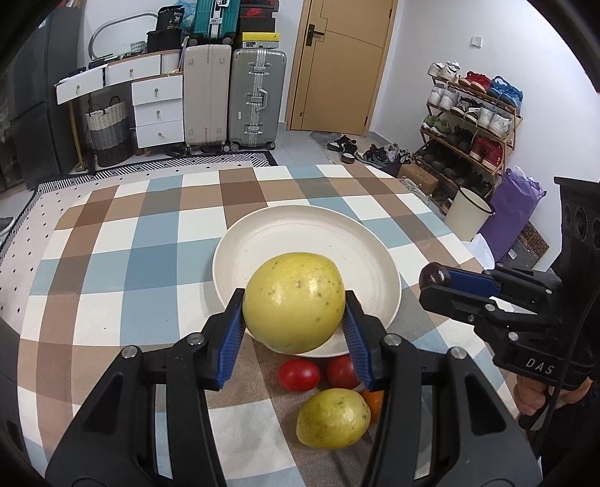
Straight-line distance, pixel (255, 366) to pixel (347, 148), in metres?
They're about 2.18 m apart.
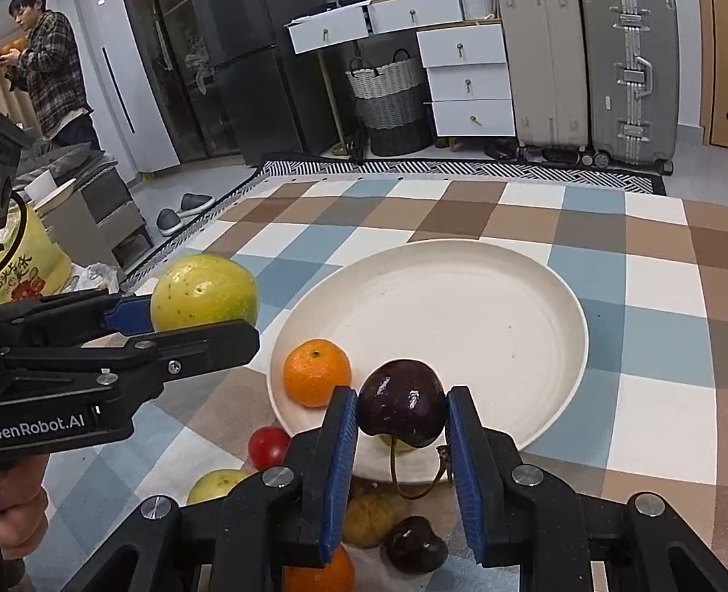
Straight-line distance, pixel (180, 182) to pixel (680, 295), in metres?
They're about 3.65 m apart.
